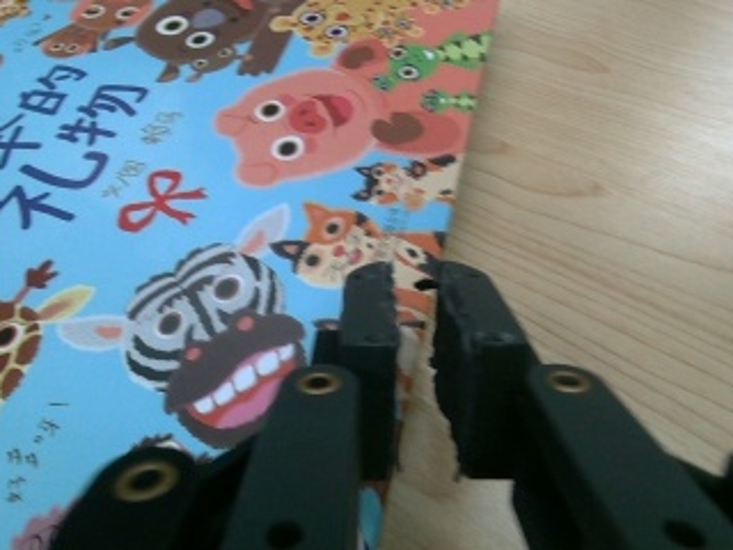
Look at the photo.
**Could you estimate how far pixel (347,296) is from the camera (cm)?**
8.7 centimetres.

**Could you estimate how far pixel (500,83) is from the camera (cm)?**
18.8 centimetres.

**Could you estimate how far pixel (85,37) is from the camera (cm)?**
18.7 centimetres.

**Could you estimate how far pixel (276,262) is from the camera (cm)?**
12.8 centimetres.

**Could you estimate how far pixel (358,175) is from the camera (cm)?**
14.1 centimetres.

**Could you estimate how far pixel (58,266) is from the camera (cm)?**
13.3 centimetres.

